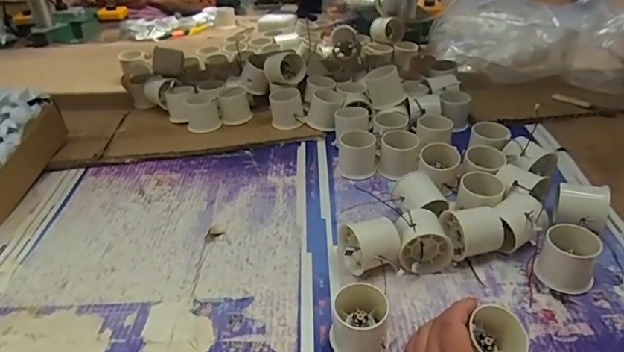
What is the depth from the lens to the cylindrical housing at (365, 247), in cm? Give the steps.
Edges: (337, 246), (400, 246)
Real size across the view ≈ 6.9 cm
Apparent size = 400 - 337 = 63 px
Focal length ≈ 450 px
Distance from the camera = focal length * real size / apparent size = 450 * 6.9 / 63 = 49.3 cm
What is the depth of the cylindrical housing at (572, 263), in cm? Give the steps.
Edges: (579, 225), (557, 291)
Real size across the view ≈ 7.3 cm
Apparent size = sqrt((579 - 557)^2 + (291 - 225)^2) = 70 px
Distance from the camera = focal length * real size / apparent size = 450 * 7.3 / 70 = 46.9 cm
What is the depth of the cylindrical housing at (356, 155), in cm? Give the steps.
Edges: (356, 130), (356, 180)
Real size across the view ≈ 7.1 cm
Apparent size = 180 - 130 = 50 px
Distance from the camera = focal length * real size / apparent size = 450 * 7.1 / 50 = 63.9 cm
